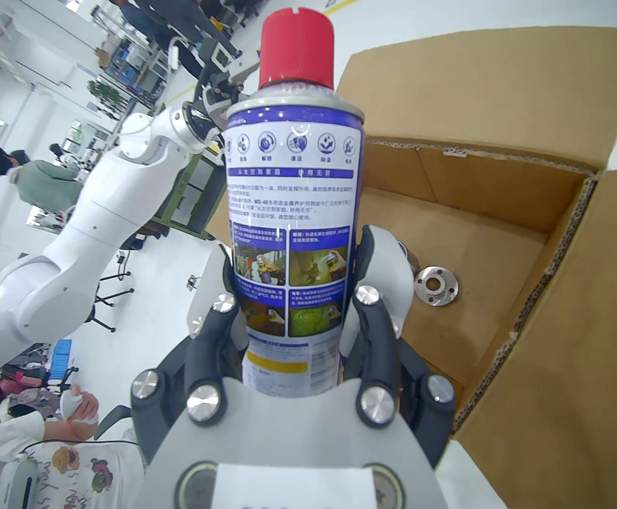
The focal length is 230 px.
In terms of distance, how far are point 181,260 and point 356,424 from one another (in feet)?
7.770

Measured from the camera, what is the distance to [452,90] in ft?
0.710

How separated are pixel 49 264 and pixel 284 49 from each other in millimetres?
449

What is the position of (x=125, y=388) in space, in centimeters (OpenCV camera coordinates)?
(-162.2, 130.6, 201.8)

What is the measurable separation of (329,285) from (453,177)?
0.849 ft

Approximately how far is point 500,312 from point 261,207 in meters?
0.343

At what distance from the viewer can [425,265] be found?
1.135 ft

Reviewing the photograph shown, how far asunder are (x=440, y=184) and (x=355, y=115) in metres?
0.268

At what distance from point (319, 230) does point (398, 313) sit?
0.140ft

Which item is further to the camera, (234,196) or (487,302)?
(487,302)

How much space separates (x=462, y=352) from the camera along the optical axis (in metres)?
0.290

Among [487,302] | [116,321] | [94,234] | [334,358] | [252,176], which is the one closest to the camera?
[252,176]

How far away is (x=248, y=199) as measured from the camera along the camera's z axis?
0.087 m

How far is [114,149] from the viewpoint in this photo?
37.4cm

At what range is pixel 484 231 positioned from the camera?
0.307 metres

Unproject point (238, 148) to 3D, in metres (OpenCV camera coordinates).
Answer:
(-0.024, -0.037, 0.086)

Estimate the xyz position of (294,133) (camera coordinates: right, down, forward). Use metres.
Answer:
(-0.002, -0.039, 0.078)

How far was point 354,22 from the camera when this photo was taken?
72.89 inches

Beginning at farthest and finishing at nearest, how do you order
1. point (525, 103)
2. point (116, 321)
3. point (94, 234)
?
point (116, 321) > point (94, 234) > point (525, 103)

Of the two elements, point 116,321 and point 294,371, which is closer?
point 294,371

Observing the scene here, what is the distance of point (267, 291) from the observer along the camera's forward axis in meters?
0.094

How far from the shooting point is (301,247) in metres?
0.088

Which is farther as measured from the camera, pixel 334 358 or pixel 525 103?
pixel 525 103
